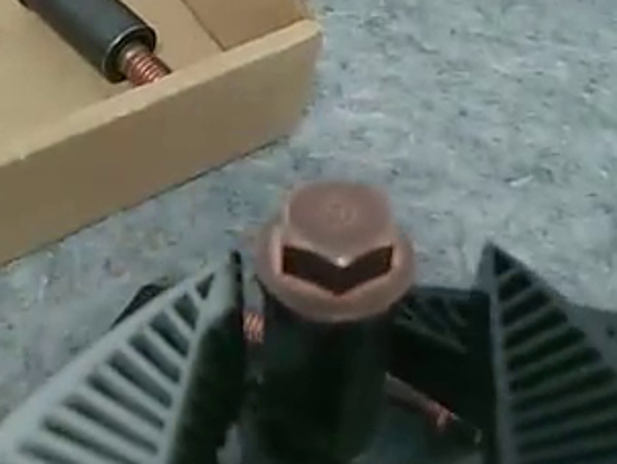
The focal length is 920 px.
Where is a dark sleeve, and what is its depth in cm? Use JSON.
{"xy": [317, 373], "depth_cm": 11.5}
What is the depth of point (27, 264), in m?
0.208
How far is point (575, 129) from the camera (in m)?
0.253
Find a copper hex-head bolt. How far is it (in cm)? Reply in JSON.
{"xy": [334, 252], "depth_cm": 10.7}
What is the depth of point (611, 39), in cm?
28.1
